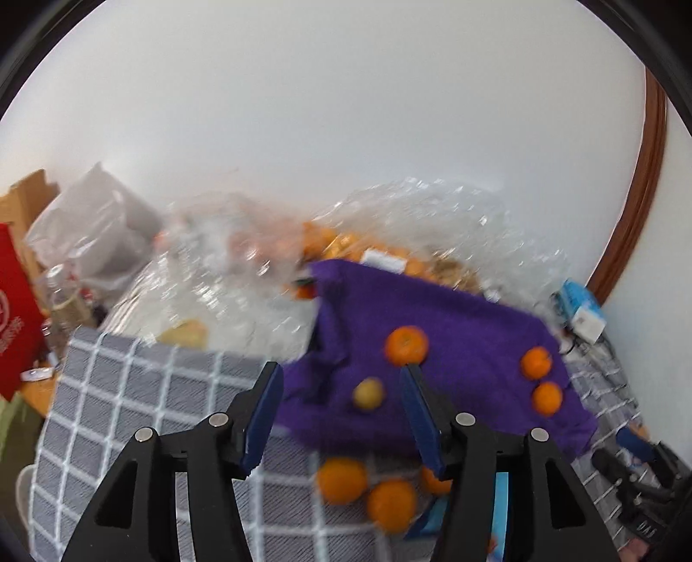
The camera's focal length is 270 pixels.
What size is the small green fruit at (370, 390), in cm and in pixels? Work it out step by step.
Real size ≈ 2.8 cm
Edge pixels: (361, 409), (376, 378)
Size in the image = √((376 − 361)² + (409 − 378)²) = 34 px
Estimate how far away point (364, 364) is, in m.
0.25
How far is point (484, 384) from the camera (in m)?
0.25
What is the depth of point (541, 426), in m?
0.20
